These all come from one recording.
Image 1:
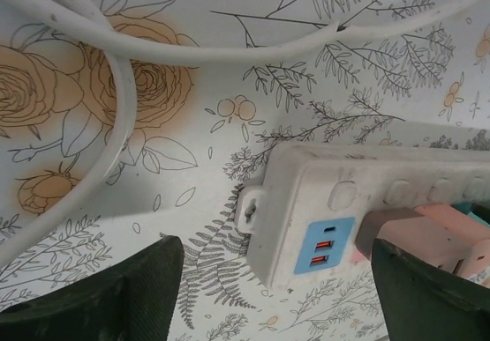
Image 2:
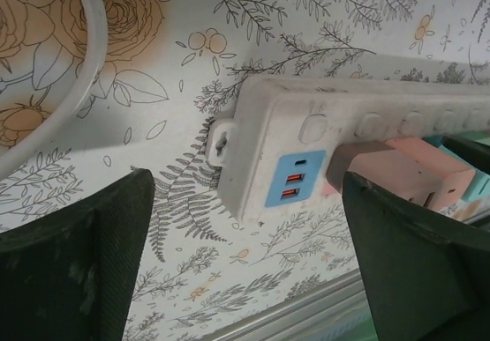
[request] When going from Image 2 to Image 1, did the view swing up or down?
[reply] up
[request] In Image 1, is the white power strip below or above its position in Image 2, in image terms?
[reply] below
